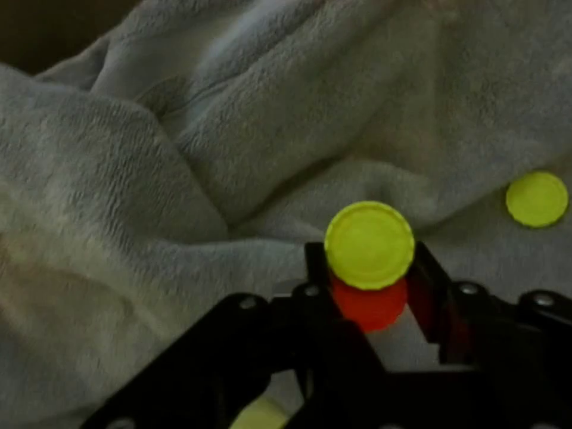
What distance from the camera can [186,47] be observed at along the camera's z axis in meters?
0.247

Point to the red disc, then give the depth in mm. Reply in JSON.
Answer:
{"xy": [372, 307], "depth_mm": 161}

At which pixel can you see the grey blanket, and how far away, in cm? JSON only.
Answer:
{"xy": [274, 136], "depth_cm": 23.1}

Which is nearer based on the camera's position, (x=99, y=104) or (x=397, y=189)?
(x=99, y=104)

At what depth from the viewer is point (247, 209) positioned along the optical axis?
248 millimetres

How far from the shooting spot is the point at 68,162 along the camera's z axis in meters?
0.219

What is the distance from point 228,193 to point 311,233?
51mm

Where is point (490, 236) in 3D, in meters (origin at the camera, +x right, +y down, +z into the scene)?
(0.120, 0.013, 0.255)

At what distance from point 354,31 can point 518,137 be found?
0.356 feet

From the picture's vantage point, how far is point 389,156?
0.258 metres

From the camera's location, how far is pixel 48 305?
0.293 metres

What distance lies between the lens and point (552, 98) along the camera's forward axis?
0.753 feet

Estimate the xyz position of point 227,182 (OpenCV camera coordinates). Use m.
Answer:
(-0.032, -0.017, 0.238)

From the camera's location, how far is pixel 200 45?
9.69 inches

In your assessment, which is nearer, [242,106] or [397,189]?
[242,106]

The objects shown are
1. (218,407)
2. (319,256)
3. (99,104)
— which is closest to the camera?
(218,407)

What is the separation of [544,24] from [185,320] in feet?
0.760

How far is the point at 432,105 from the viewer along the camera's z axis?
250 mm

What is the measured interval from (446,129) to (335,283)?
13.8cm
